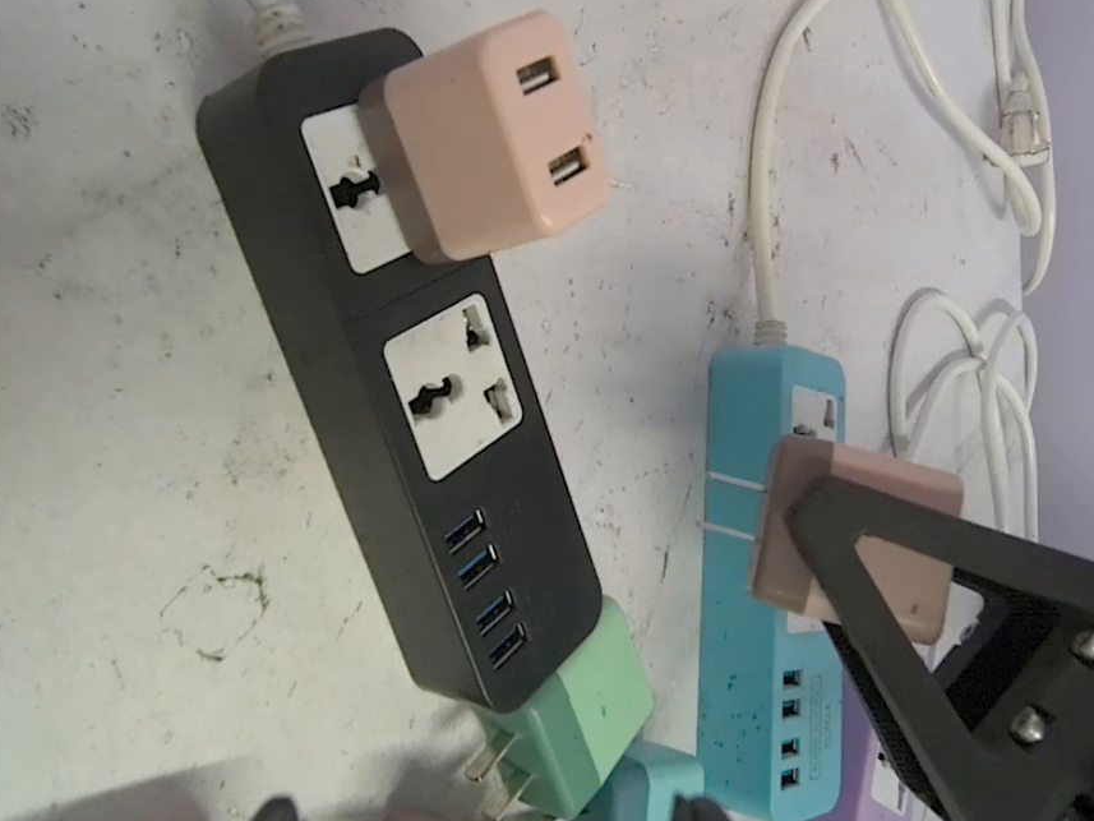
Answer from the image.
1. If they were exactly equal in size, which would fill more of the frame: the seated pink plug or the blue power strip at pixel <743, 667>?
the seated pink plug
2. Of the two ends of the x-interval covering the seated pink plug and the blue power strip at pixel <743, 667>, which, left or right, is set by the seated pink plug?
left
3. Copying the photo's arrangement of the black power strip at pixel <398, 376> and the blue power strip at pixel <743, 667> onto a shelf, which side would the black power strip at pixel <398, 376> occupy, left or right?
left
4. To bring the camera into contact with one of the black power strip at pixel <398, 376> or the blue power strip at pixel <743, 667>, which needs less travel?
the black power strip
